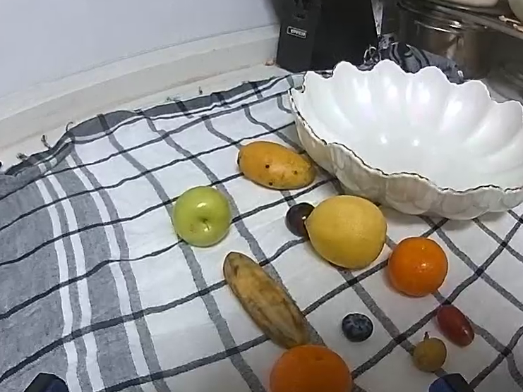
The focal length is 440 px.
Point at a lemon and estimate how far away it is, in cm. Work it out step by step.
Position in the image: (345, 228)
Endpoints: (305, 221), (384, 240)
Apparent size = sqrt((384 - 305)**2 + (240 - 221)**2) = 81 px
Physical size ~ 6.1 cm
Distance from the camera = focal length * physical size / apparent size = 440 * 6.1 / 81 = 33.1 cm
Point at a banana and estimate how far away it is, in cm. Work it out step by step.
Position in the image: (262, 297)
Endpoints: (247, 313), (282, 287)
Apparent size = sqrt((282 - 247)**2 + (313 - 287)**2) = 44 px
Physical size ~ 3.0 cm
Distance from the camera = focal length * physical size / apparent size = 440 * 3.0 / 44 = 30.0 cm
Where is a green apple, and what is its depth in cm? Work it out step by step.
Position in the image: (200, 218)
Endpoints: (201, 186), (201, 247)
Apparent size = 247 - 186 = 61 px
Physical size ~ 4.9 cm
Distance from the camera = focal length * physical size / apparent size = 440 * 4.9 / 61 = 35.3 cm
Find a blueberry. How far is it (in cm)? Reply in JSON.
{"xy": [357, 326], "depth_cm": 28.5}
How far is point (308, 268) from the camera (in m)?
0.34
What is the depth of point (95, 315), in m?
0.31
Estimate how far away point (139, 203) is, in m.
0.41
